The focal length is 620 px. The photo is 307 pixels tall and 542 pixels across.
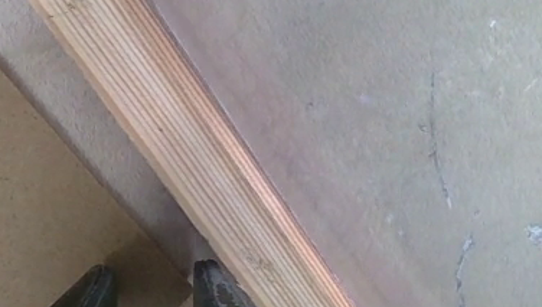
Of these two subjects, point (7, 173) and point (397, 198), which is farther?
point (397, 198)

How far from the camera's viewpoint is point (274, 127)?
0.15 metres

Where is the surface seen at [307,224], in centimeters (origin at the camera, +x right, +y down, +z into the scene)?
(0.9, 1.8, 16.3)

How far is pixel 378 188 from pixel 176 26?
0.07 meters

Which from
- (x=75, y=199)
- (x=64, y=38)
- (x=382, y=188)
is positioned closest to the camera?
(x=64, y=38)

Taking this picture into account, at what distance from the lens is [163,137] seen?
0.13m

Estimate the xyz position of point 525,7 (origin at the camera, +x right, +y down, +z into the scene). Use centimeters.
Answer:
(6.4, -3.7, 16.8)

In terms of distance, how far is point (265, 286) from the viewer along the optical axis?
0.15 metres

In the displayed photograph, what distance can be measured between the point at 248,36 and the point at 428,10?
0.152 ft

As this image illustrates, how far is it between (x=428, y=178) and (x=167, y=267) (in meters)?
0.07

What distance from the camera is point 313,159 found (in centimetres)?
15.9

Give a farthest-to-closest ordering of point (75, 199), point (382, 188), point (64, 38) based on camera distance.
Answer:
1. point (382, 188)
2. point (75, 199)
3. point (64, 38)

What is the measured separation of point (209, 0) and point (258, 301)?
0.237 feet

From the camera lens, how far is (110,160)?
14.5cm

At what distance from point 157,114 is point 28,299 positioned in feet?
0.19

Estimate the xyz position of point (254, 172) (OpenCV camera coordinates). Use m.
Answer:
(-0.004, 0.005, 0.148)

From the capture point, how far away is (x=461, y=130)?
170 mm

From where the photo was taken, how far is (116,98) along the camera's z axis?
0.412 feet

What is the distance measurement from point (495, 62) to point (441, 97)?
17 mm

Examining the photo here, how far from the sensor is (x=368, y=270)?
170mm

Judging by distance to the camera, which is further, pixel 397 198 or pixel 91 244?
pixel 397 198

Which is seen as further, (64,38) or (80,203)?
(80,203)

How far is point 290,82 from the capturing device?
0.505 ft
